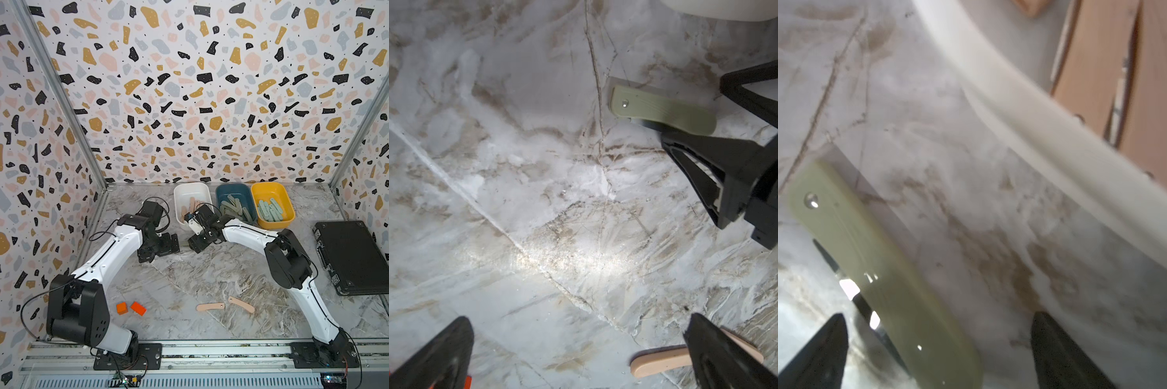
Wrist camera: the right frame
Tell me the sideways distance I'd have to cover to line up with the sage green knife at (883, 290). left 2 centimeters
